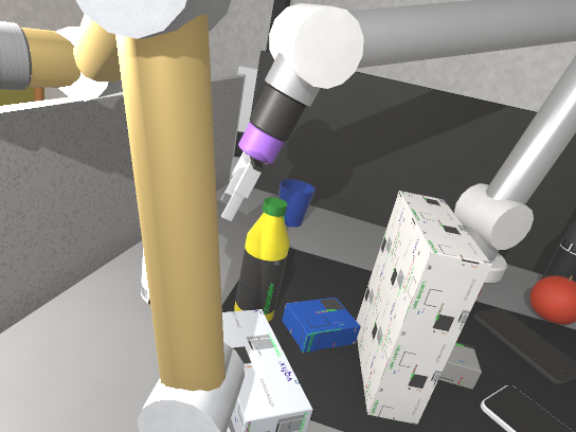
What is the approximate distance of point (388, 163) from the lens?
103.5cm

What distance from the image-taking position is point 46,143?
0.486 m

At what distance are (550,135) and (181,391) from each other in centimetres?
74.4

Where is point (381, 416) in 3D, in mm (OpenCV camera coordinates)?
(105, 227, 484)

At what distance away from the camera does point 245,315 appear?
543mm

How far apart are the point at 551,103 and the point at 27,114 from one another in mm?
800

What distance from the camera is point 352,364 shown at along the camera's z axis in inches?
21.83

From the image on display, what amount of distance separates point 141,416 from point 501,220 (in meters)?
0.690

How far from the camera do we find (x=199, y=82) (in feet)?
0.789

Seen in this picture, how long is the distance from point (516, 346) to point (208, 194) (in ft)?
1.919

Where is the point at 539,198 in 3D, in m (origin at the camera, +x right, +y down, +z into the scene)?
(0.552, -0.038, 0.965)

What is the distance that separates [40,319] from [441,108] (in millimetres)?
857

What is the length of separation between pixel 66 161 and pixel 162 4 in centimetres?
38.6

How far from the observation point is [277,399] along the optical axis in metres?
0.431

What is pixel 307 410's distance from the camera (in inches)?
16.83

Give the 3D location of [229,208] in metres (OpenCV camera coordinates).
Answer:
(-0.084, -0.011, 0.613)

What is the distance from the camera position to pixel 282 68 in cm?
55.6

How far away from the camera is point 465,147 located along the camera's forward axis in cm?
97.4
